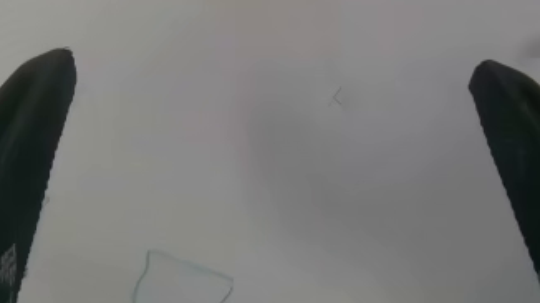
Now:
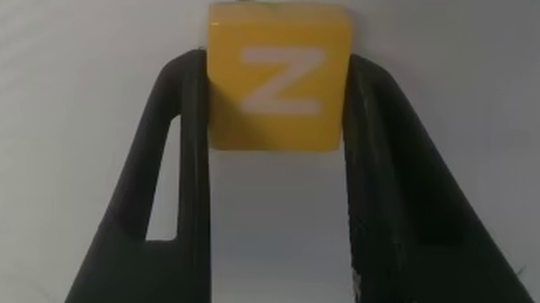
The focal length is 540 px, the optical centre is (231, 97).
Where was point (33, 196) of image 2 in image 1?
[71, 22]
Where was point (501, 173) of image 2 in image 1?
[330, 35]
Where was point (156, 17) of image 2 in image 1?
out of view
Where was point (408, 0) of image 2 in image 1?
out of view
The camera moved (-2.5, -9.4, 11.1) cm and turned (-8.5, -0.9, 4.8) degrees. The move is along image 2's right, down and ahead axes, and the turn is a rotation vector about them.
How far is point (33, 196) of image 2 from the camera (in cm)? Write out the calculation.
Same point in image 1: (71, 22)
Lens distortion: small
Without the rotation = (71, 22) rotated by (8.5, 0.9, -4.8) degrees = (66, -47)
Shift in y = -47 - 196 = -243 px
Pixels from centre = -47 - 97 = -144 px
Depth = (focal length × move down - pixels from centre × move ahead) / shift = (540 × (-9.4) - (-144) × 11.1) / (-243) = (-5076 - (-1598.4)) / (-243) = -3477.6 / (-243) = 14.3 cm
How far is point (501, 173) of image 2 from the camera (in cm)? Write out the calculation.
Same point in image 1: (330, 35)
Lens distortion: small
Without the rotation = (330, 35) rotated by (8.5, 0.9, -4.8) degrees = (333, -57)
Shift in y = -57 - 173 = -230 px
Pixels from centre = -57 - 97 = -154 px
Depth = (focal length × move down - pixels from centre × move ahead) / shift = (540 × (-9.4) - (-154) × 11.1) / (-230) = (-5076 - (-1709.4)) / (-230) = -3366.6 / (-230) = 14.6 cm
